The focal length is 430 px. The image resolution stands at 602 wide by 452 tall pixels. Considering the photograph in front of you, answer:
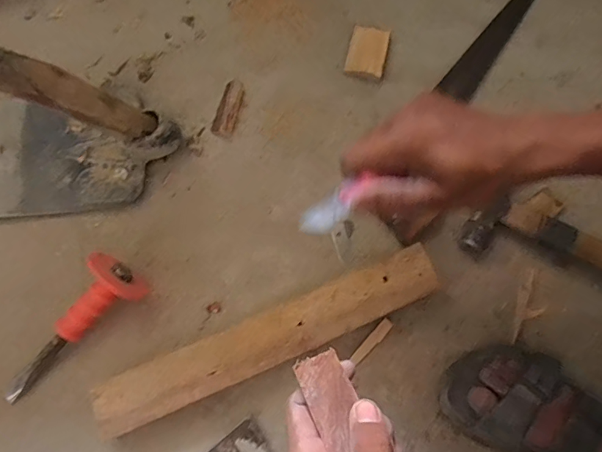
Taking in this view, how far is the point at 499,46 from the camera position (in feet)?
2.202

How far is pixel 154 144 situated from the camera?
0.527 m

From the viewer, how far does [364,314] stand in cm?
49.3

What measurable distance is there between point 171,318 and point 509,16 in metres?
0.654

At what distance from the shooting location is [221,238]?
0.553 m

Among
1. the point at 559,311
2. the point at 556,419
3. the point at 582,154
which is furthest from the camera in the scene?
the point at 559,311

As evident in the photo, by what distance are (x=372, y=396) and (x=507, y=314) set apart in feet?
0.623

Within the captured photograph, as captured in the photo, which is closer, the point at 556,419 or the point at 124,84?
the point at 556,419

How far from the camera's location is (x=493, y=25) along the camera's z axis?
2.131ft

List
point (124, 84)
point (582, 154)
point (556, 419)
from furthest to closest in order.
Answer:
point (124, 84), point (556, 419), point (582, 154)

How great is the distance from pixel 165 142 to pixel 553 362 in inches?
20.83

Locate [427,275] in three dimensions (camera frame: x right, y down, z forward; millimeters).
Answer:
(147, 58, 503)

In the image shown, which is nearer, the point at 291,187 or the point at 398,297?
the point at 398,297

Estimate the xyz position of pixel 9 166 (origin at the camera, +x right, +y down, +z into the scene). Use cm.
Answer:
(-38.0, -7.7, 56.1)

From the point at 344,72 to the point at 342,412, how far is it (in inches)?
18.69

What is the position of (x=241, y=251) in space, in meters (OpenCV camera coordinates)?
(-0.076, 0.032, 0.551)

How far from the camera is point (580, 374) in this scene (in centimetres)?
52.3

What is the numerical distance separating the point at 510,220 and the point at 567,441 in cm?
24.4

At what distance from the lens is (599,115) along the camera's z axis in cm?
29.8

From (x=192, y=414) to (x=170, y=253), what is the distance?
192 mm

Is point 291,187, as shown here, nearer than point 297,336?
No

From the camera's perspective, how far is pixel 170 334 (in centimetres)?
51.8

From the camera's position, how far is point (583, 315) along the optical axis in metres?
0.527
